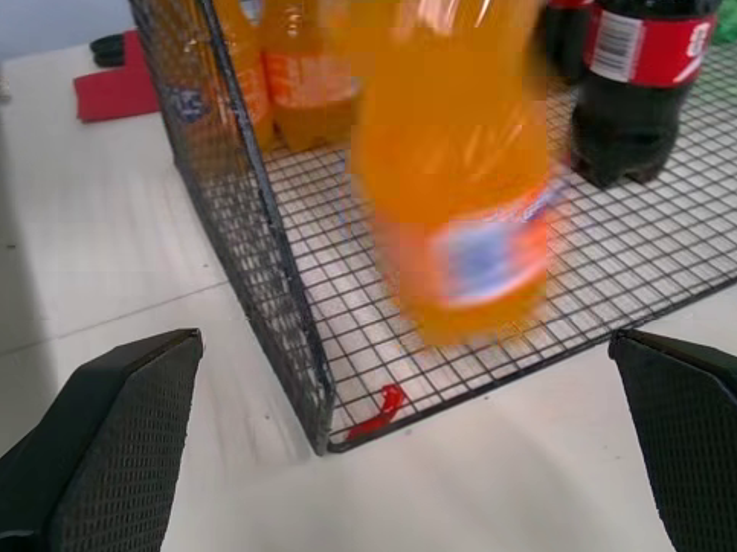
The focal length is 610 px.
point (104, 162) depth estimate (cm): 41.8
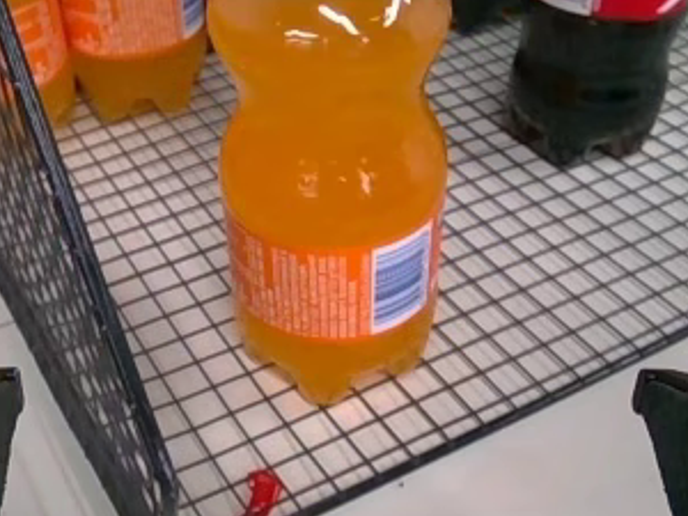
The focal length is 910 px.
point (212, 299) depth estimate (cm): 32.5
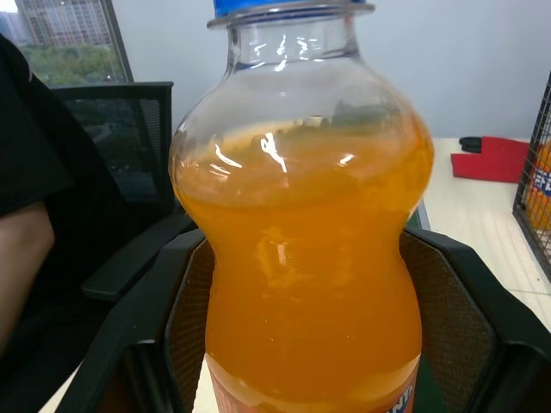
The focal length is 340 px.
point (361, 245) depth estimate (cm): 7.1
